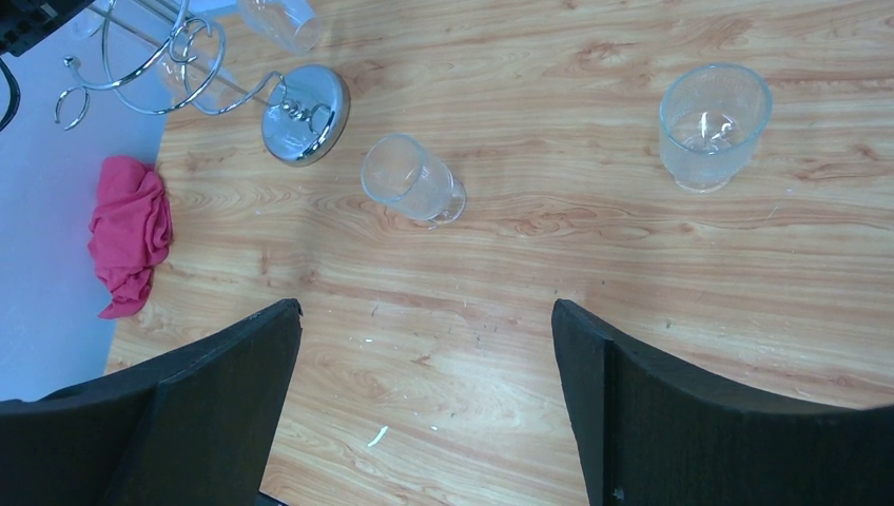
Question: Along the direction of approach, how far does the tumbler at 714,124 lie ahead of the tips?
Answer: Around 22.7 cm to go.

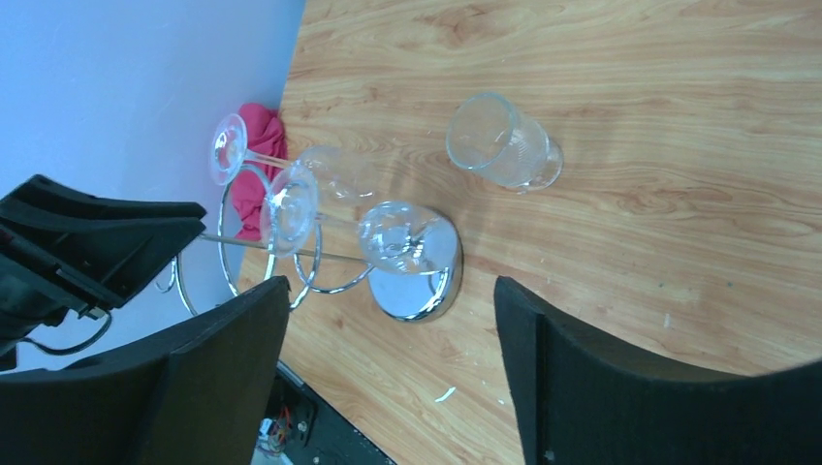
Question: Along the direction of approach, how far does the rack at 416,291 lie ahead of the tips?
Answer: Around 18.1 cm to go.

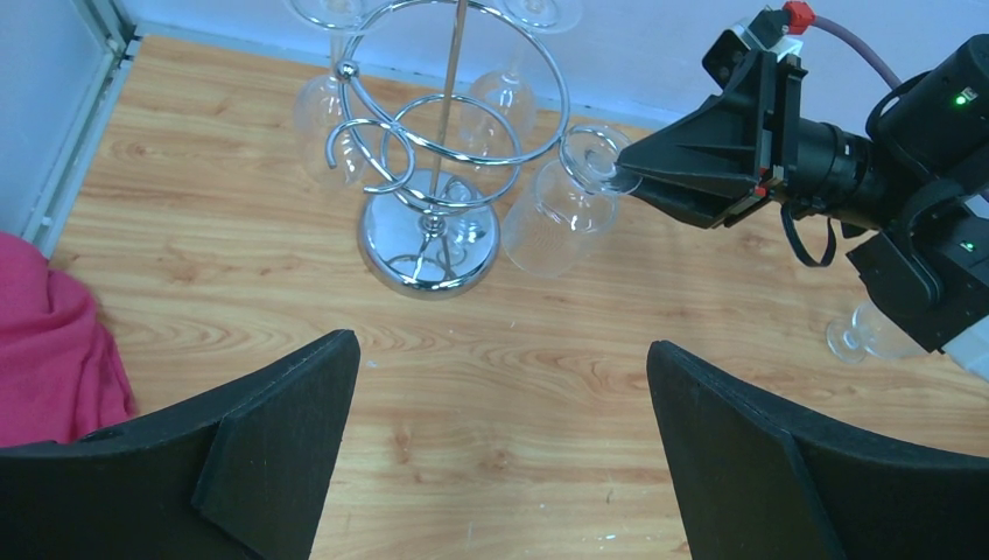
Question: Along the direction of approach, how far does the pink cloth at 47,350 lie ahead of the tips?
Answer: Around 11.4 cm to go.

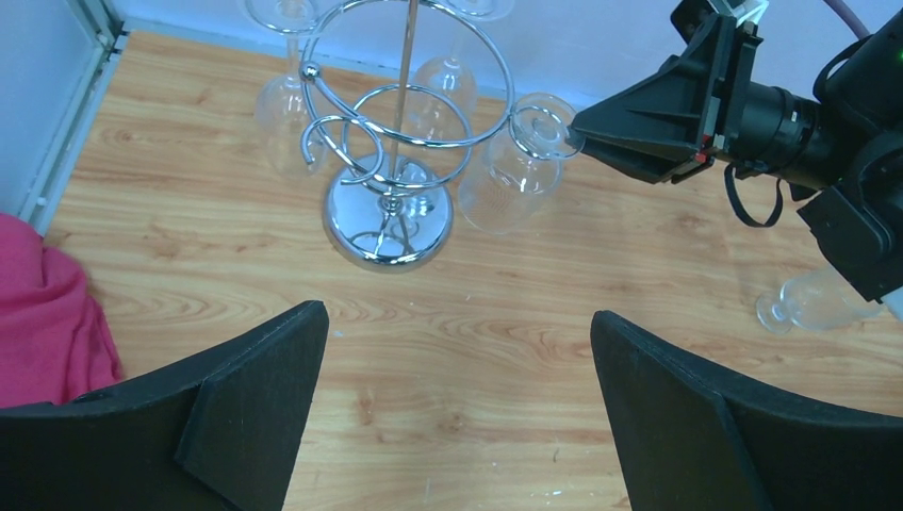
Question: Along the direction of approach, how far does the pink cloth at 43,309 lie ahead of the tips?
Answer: Around 12.2 cm to go.

